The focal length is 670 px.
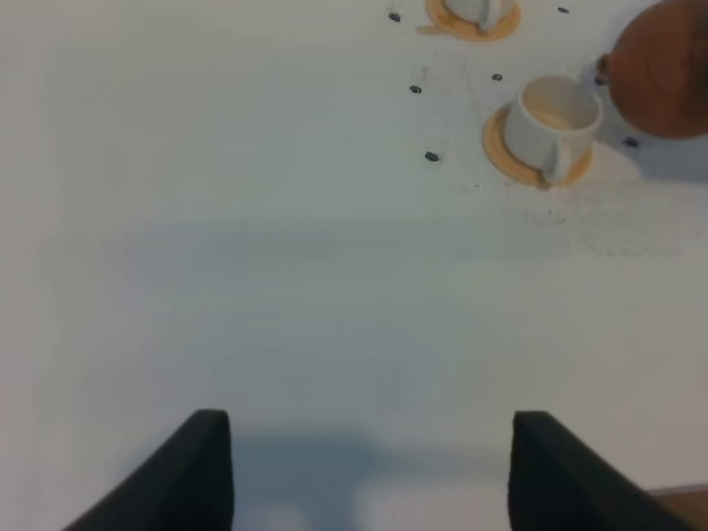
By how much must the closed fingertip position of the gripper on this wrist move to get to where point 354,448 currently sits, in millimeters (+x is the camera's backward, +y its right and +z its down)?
(-213, -6, 59)

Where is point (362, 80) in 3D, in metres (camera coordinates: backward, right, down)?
(-0.482, 0.002, -0.136)

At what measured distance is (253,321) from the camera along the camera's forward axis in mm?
371

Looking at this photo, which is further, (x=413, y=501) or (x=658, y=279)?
(x=658, y=279)

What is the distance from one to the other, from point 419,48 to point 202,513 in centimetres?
46.8

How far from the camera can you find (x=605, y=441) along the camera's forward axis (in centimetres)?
35.0

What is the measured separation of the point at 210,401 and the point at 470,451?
0.442ft

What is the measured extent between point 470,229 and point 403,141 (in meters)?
0.082

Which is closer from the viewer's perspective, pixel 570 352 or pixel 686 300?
pixel 570 352

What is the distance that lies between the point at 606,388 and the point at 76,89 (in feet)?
1.255

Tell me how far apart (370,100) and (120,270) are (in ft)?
0.680

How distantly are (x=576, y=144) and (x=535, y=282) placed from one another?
9.1cm

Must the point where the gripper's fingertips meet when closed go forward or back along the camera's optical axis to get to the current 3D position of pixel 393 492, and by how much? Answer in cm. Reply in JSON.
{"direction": "forward", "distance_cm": 20.3}

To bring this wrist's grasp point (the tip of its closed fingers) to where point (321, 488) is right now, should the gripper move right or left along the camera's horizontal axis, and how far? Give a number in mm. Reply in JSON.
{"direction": "left", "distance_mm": 22}

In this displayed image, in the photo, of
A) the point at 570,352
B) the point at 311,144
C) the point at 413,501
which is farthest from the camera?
the point at 311,144

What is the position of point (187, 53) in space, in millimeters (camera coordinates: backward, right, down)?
(-481, -123, -154)

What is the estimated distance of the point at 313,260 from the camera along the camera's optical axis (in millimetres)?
396

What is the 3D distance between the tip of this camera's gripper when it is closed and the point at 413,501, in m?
0.218

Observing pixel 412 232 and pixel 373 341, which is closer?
pixel 373 341

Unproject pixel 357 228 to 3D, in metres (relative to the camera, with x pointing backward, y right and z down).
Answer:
(-0.412, -0.001, -0.025)

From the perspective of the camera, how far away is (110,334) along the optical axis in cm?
35.9

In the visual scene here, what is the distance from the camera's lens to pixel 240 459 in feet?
0.351

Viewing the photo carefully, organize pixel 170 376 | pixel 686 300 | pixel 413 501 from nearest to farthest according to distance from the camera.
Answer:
pixel 413 501, pixel 170 376, pixel 686 300

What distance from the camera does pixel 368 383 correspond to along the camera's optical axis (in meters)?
0.357

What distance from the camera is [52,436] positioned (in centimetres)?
32.7

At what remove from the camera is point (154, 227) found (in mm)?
399

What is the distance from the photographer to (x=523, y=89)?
1.409 ft
